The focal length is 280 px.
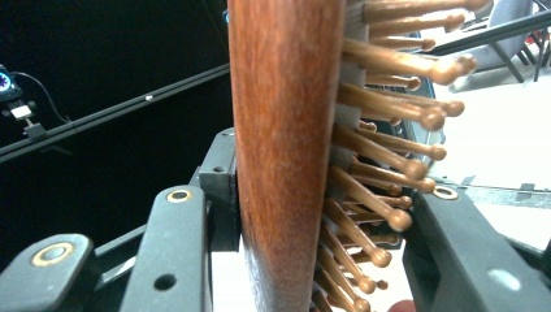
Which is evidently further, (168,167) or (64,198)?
(168,167)

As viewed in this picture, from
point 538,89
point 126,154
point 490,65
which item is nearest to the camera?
point 126,154

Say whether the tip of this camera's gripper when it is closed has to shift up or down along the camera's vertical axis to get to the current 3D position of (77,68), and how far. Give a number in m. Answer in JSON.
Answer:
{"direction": "up", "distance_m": 0.306}

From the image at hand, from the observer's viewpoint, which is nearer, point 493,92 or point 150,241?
point 150,241

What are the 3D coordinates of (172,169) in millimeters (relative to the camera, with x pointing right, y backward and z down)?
(-441, -1211, 59)

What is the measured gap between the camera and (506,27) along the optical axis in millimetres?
825

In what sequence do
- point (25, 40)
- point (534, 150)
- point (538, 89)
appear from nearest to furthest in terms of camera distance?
point (25, 40) → point (534, 150) → point (538, 89)

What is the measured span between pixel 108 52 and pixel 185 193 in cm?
116.2

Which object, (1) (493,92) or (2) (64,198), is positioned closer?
(2) (64,198)

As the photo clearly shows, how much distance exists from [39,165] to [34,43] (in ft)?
1.30

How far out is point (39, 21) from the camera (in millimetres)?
890

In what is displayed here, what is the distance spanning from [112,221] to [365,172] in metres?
1.26

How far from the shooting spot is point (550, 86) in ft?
7.51

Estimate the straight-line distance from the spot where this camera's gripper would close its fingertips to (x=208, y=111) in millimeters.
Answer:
1215

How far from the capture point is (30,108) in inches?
35.08

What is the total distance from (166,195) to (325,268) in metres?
0.05

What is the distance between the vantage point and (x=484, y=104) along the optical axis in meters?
2.51

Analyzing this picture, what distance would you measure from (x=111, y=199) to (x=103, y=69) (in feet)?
1.61

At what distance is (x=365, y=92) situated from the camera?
61 mm

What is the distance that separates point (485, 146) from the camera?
6.196ft

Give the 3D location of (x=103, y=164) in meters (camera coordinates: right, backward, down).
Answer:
(-0.651, -1.065, 0.033)

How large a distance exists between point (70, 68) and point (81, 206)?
49.6 cm

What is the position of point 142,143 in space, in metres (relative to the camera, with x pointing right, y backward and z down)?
(-0.532, -1.128, -0.049)

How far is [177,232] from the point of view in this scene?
0.209 ft

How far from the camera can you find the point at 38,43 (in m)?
0.89

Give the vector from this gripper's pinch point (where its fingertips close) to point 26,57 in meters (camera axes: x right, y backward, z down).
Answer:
(-0.786, -0.766, -0.313)

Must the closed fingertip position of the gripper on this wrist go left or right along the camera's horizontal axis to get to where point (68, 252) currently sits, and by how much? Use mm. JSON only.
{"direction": "left", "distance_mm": 51}
